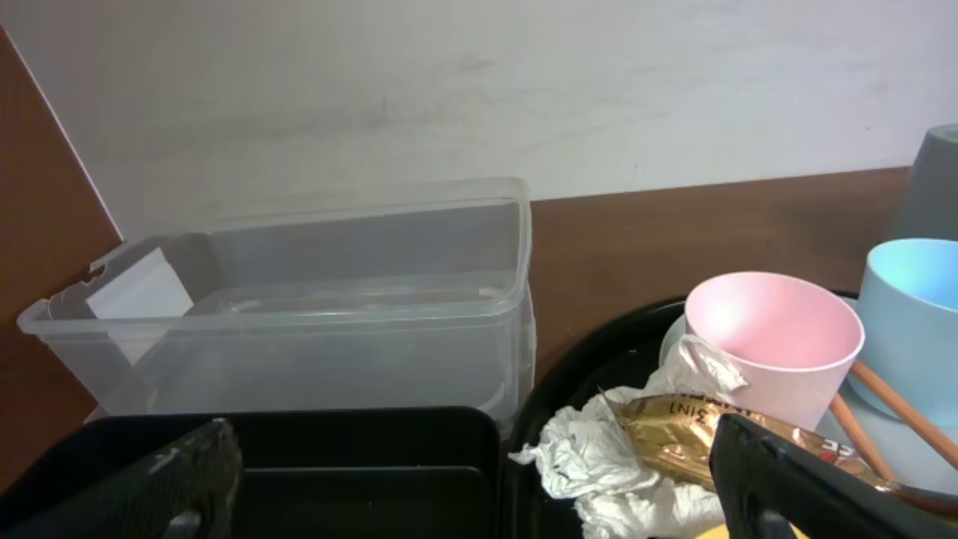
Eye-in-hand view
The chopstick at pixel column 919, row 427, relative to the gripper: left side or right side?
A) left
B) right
B
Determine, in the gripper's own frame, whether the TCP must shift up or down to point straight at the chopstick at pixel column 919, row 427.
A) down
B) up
A
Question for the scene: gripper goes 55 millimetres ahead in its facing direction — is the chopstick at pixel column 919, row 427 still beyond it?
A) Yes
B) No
A
